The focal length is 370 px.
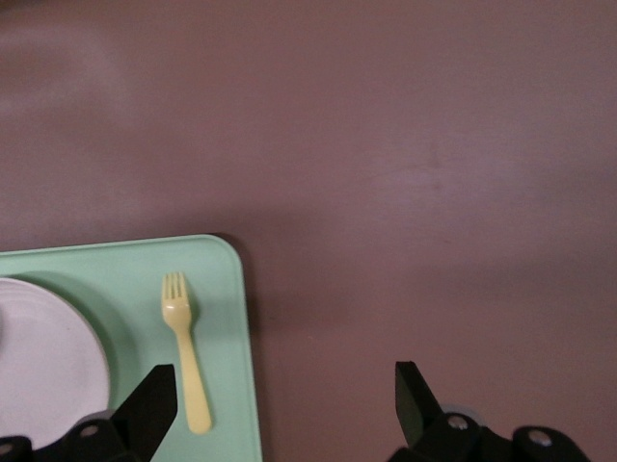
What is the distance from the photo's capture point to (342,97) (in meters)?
0.34

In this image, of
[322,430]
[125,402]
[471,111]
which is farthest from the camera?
[322,430]

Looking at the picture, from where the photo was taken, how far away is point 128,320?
0.35 metres

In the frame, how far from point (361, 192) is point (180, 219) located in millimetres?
170

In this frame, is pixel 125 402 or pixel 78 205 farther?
pixel 78 205

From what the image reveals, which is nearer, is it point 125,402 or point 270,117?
point 125,402

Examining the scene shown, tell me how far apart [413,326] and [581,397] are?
0.578 ft

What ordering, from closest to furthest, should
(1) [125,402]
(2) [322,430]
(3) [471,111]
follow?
(1) [125,402] < (3) [471,111] < (2) [322,430]

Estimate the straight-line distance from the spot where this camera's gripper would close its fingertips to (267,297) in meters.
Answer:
0.19

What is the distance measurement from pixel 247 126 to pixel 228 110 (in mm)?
22

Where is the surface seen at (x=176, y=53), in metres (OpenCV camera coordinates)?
(-0.122, -0.164, 0.338)

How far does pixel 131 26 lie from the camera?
1.106 feet

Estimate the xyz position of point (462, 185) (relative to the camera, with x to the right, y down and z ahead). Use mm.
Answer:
(138, -43, 340)

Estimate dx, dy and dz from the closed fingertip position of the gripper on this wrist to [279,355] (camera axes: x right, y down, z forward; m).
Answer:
(-0.020, 0.059, 0.194)

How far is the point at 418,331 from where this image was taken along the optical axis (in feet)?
1.16

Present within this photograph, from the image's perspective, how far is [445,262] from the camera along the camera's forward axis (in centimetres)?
34.6

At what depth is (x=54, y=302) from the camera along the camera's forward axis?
1.147 ft

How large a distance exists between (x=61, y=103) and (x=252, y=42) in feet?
0.61

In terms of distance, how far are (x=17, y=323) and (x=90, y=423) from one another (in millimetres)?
335

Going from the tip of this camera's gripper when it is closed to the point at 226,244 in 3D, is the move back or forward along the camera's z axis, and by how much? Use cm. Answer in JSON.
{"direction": "forward", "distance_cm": 17.7}

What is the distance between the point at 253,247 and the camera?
35.0cm

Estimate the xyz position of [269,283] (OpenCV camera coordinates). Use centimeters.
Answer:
(-3.9, 4.8, 35.2)

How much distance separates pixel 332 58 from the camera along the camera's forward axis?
0.34 meters

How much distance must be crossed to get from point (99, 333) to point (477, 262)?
36.5 centimetres

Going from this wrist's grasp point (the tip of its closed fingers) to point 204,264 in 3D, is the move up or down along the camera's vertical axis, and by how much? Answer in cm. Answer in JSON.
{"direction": "up", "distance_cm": 3.0}

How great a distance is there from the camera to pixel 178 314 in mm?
348
